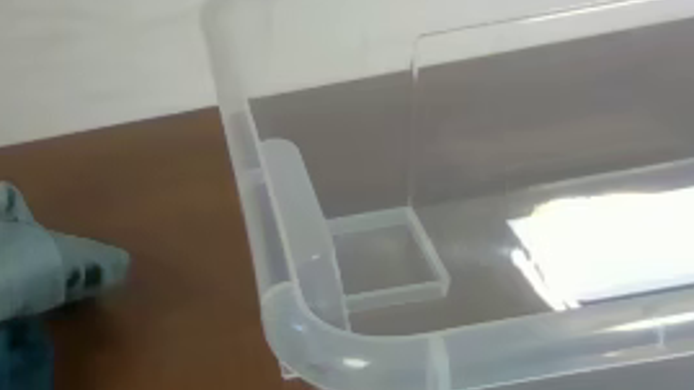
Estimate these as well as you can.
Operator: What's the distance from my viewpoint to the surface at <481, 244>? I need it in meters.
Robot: 0.441 m
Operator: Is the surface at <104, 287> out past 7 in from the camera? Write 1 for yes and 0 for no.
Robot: 1
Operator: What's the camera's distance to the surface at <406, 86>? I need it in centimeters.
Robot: 43.6 cm
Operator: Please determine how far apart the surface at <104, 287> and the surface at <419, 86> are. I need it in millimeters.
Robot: 186 mm
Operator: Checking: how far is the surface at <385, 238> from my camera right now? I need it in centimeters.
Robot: 44.9 cm
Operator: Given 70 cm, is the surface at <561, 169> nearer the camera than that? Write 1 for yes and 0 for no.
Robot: 1
